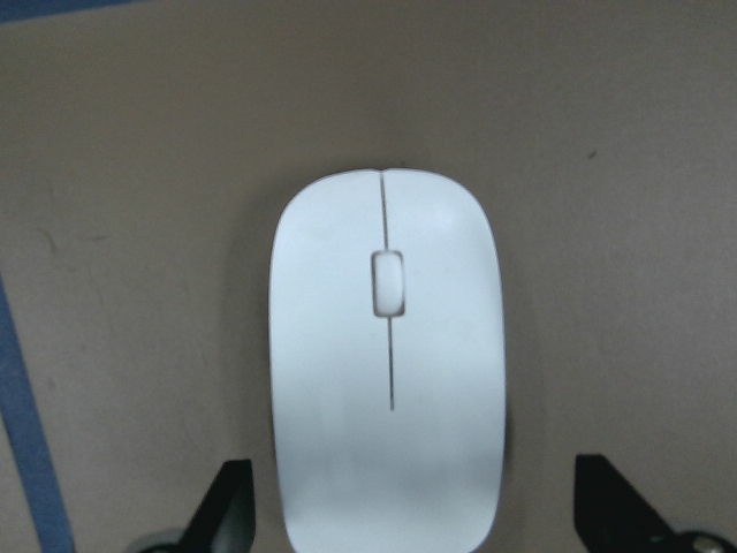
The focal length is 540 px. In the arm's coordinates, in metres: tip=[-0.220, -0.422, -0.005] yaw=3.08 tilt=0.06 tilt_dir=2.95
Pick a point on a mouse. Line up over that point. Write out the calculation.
Mouse: pixel (387, 316)
Going straight down, the gripper lands at: (410, 469)
Offset right in the image ≈ -0.007 m
Offset up in the image ≈ 0.050 m
Image right, in the arm's axes = (cos(yaw), sin(yaw)) = (cos(3.08), sin(3.08)) = (-0.998, 0.062)
Image up, in the arm's axes = (-sin(yaw), cos(yaw)) = (-0.062, -0.998)
Move = offset right × image right + offset up × image up = -0.007 × (-0.998, 0.062) + 0.050 × (-0.062, -0.998) = (0.004, -0.050) m
Goal = tip + move = (-0.220, -0.422) + (0.004, -0.050) = (-0.216, -0.472) m
Distance to move = √(0.004² + (-0.050)²) = 0.050 m
Lined up before moving (within 0.02 m)? 0.050 ≥ 0.02, so no
